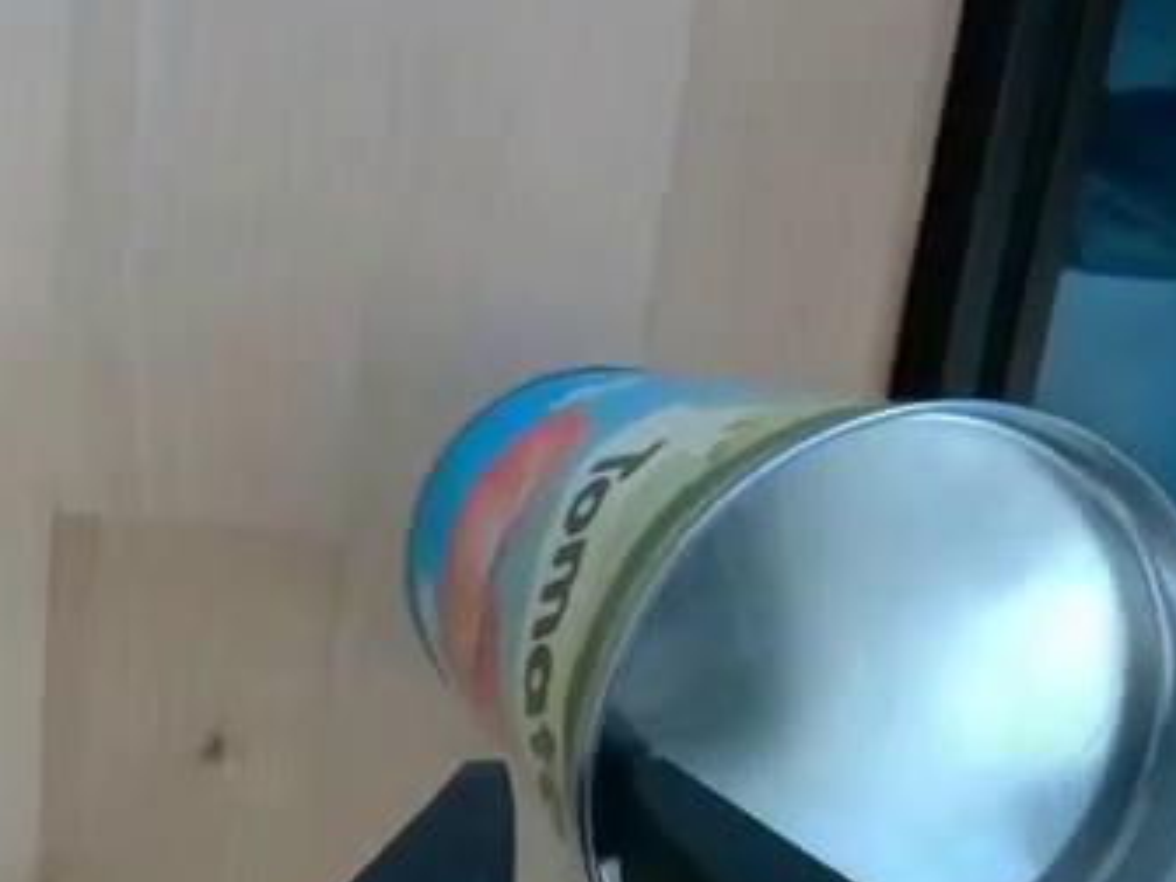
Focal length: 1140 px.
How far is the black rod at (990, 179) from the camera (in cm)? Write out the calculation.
Physical size ≈ 2.4 cm
Edge pixels: (933, 168), (1074, 196)
Apparent size = √((1074 - 933)² + (196 - 168)²) = 144 px
Depth = focal length × physical size / apparent size = 1140 × 2.4 / 144 = 19.0 cm
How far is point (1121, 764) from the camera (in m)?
0.12
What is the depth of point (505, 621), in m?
0.12
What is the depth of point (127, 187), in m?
0.17
